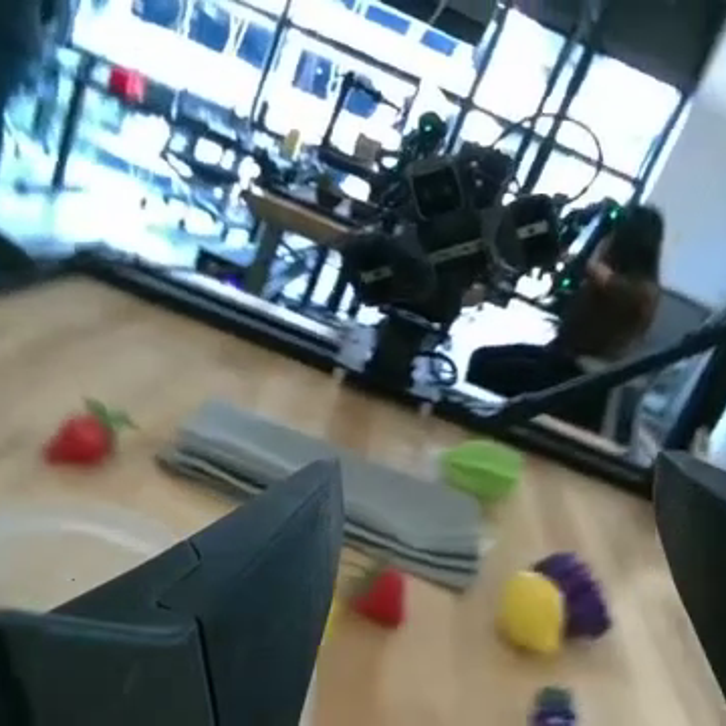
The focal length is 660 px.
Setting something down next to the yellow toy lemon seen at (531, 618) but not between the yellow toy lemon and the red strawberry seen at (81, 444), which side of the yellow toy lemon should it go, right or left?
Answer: Right.
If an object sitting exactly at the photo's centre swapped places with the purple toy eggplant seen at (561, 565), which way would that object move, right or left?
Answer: Right.
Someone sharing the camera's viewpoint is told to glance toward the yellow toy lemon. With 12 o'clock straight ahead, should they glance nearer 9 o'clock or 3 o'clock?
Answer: 3 o'clock.
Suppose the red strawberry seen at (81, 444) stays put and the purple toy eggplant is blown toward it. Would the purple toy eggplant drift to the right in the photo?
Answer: No.
